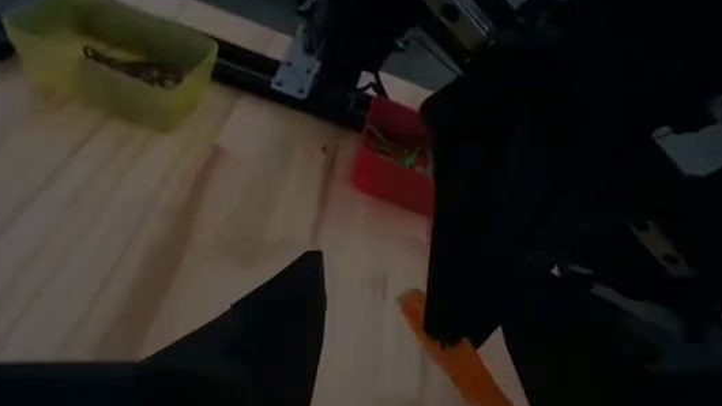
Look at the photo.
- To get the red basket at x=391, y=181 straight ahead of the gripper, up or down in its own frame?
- down
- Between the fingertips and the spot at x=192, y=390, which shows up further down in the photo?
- the spot at x=192, y=390
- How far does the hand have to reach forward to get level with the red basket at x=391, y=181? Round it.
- 41 cm
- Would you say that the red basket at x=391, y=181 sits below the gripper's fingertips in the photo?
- no
